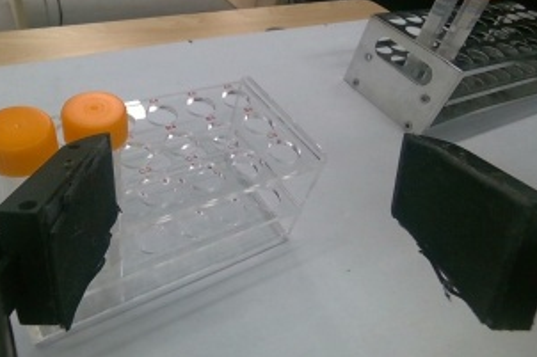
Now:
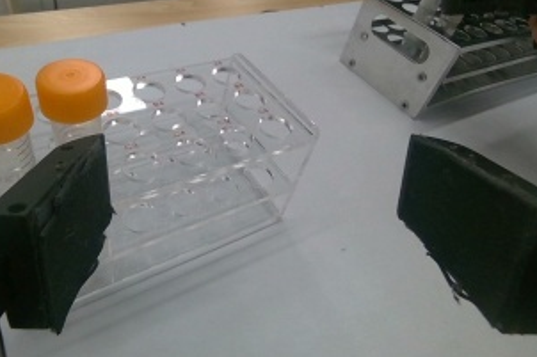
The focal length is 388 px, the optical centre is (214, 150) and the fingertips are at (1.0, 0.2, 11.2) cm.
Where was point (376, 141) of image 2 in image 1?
[379, 161]
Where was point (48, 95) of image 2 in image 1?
[73, 127]
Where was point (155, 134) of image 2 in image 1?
[168, 158]
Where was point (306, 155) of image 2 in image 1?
[313, 179]
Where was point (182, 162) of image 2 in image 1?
[194, 186]
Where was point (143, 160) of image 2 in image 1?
[155, 184]
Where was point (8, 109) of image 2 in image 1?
[36, 142]
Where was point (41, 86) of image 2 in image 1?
[66, 118]
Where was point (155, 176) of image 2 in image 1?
[167, 200]
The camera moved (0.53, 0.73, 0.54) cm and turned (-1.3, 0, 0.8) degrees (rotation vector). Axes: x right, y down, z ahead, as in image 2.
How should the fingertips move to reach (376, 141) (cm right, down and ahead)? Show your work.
In image 1: (379, 161)
Lens distortion: small
Corrected for the turn = (379, 161) rotated by (1.3, 0, -0.8) degrees = (379, 150)
Shift in y = 150 - 141 = 9 px, too small to triangulate
Depth by eye ~ 31.4 cm
Right of the camera = (x - centre x) * depth / focal length = (376 - 214) * 31.4 / 388 = 13.1 cm
Down from the camera = (y - centre y) * depth / focal length = (141 - 150) * 31.4 / 388 = -0.7 cm
Offset = (right, down, depth) - fingertips = (13.1, -0.7, 31.4) - (1.0, 0.2, 11.2) = (12.1, -0.9, 20.2) cm
Would the fingertips close on that exact spot? no
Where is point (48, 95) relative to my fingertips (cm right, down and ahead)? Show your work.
In image 1: (73, 127)
Lens distortion: small
Corrected for the turn = (73, 127) rotated by (1.3, 0, -0.8) degrees = (72, 120)
Shift in y = 120 - 95 = 25 px
Pixels from centre = 120 - 150 = -30 px
Depth = (focal length * move down - pixels from centre * move ahead) / shift = (388 * 0.73 - (-30) * 0.54) / 25 = (283.24 - (-16.2)) / 25 = 299.44 / 25 = 12.0 cm
Right of the camera = (x - centre x) * depth / focal length = (48 - 214) * 12.0 / 388 = -5.1 cm
Down from the camera = (y - centre y) * depth / focal length = (95 - 150) * 12.0 / 388 = -1.7 cm
Offset = (right, down, depth) - fingertips = (-5.1, -1.7, 12.0) - (1.0, 0.2, 11.2) = (-6.1, -1.9, 0.8) cm
Would the fingertips close on that exact spot? no
